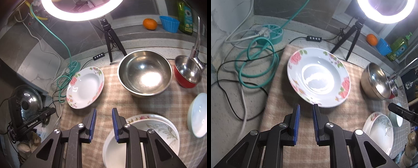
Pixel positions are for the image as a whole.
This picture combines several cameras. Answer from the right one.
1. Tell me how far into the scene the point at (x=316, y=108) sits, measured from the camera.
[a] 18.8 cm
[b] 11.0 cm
[b]
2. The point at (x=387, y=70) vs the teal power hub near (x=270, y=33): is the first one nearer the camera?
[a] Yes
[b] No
[b]
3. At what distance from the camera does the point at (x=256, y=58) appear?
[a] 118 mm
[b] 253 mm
[b]
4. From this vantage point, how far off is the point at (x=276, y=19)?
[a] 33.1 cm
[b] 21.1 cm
[a]
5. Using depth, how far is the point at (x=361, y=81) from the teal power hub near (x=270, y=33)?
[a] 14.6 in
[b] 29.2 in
[a]
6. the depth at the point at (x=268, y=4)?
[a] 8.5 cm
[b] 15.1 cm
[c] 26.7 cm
[c]
